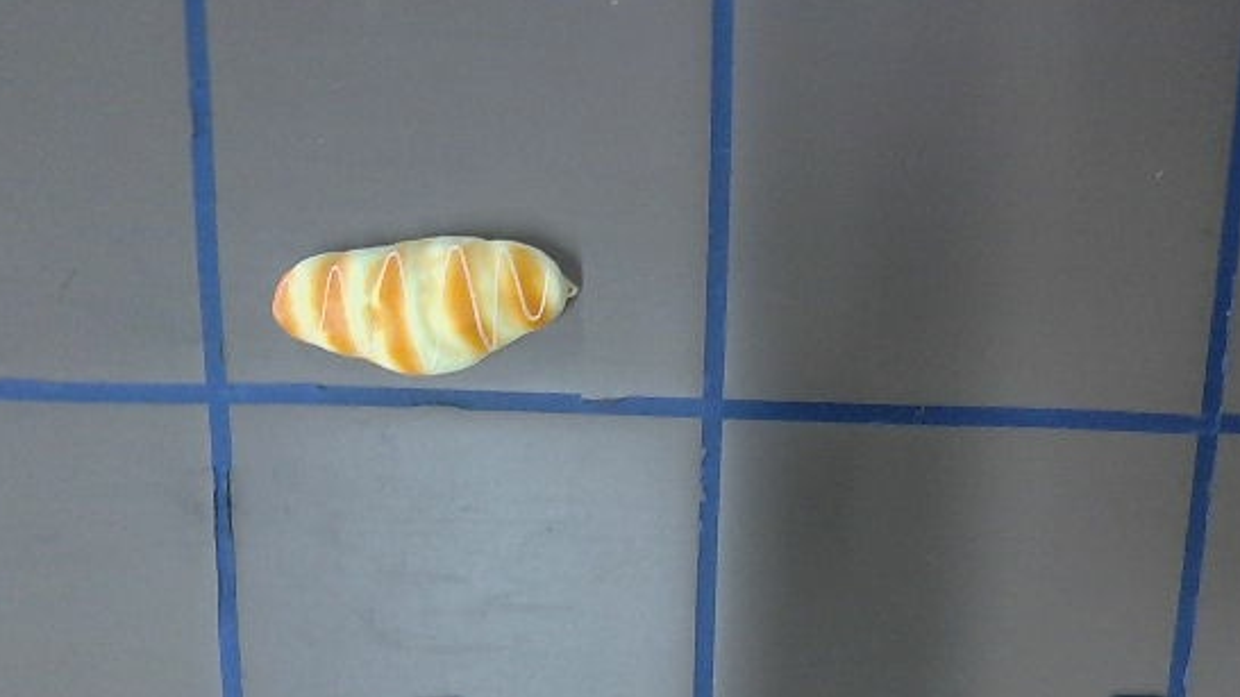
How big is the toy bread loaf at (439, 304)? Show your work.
Physical span: about 13.3 cm
Edges: (282, 327), (572, 286)
Span in the image = sqrt((572 - 282)^2 + (327 - 286)^2) = 293 px
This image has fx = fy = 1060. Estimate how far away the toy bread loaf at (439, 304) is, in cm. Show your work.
Distance from the camera = focal length * physical span / span in the image = 1060 * 13.3 / 293 = 48.1 cm
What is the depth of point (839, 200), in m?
0.49
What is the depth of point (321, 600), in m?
0.53
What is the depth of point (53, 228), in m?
0.50
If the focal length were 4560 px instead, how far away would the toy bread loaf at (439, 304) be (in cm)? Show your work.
Distance from the camera = focal length * physical span / span in the image = 4560 * 13.3 / 293 = 207.0 cm
